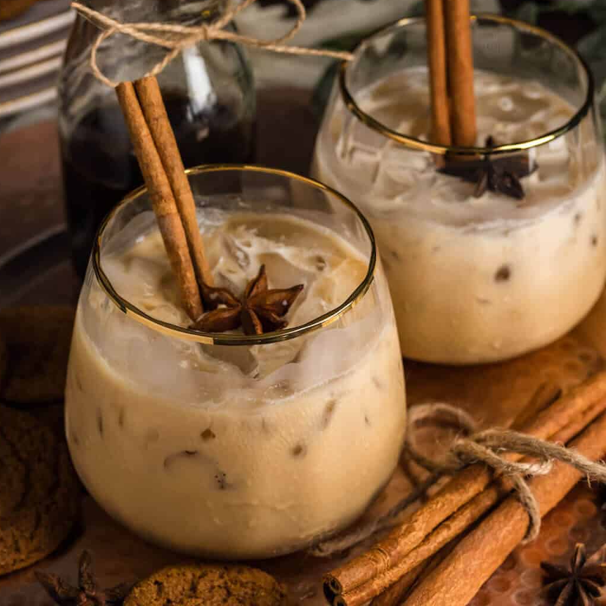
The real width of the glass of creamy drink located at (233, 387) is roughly nine centimetres.
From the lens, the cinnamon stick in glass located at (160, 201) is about forty-eight centimetres away.
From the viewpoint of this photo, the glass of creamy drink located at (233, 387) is forty-five centimetres away.
